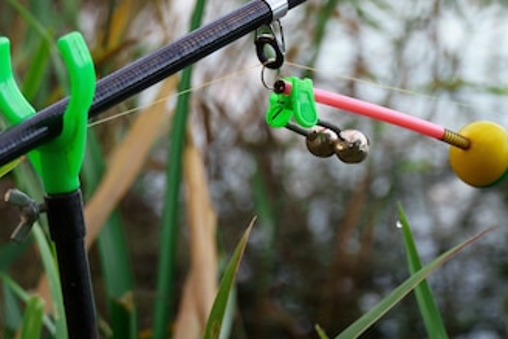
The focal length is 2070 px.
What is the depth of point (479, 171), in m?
0.932
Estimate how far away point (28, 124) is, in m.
0.783
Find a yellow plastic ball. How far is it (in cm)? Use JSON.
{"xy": [483, 155], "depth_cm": 92.9}
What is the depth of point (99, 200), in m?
1.287
